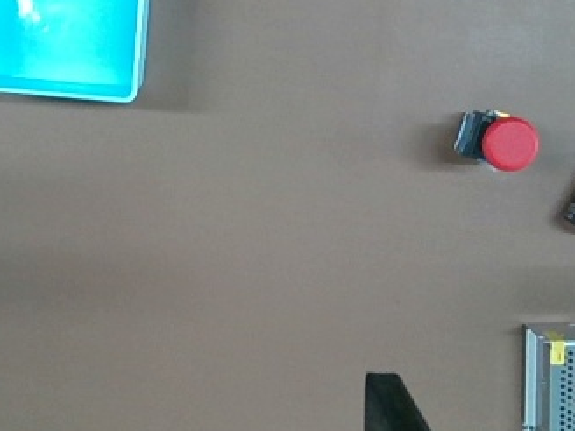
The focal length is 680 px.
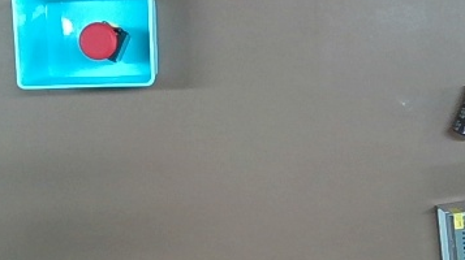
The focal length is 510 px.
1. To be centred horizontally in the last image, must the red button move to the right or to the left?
right
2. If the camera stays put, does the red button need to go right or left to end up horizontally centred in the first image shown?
left
